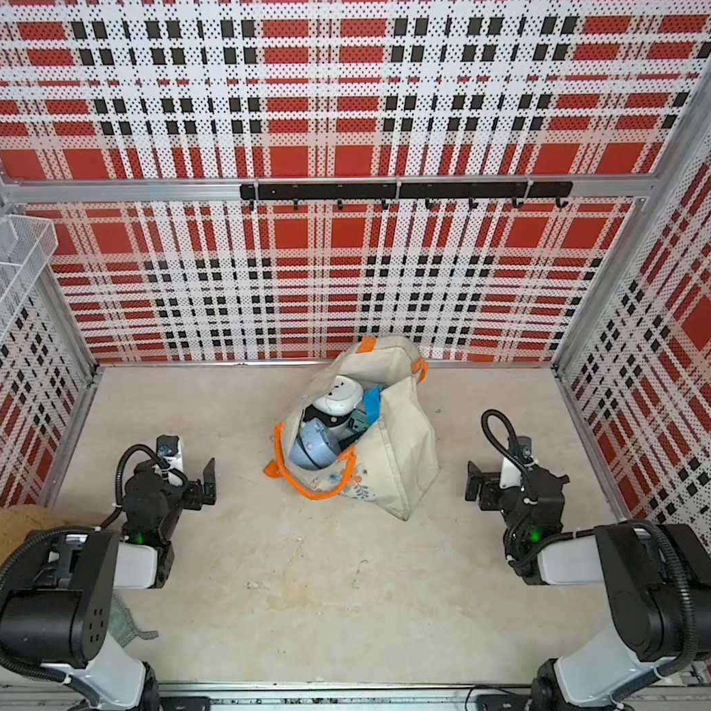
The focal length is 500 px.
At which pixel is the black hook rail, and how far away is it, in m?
(423, 188), 0.885 m
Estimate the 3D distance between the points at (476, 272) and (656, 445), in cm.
49.0
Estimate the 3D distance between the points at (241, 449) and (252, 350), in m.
0.29
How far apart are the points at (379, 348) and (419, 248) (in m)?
0.24
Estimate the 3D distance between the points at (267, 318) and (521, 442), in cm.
64.5
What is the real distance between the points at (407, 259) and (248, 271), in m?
0.34
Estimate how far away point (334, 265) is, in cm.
107.3
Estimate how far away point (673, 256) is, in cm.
90.1
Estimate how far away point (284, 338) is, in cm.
124.9
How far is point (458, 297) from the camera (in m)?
1.15
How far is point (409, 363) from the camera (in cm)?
98.5
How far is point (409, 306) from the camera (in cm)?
116.6
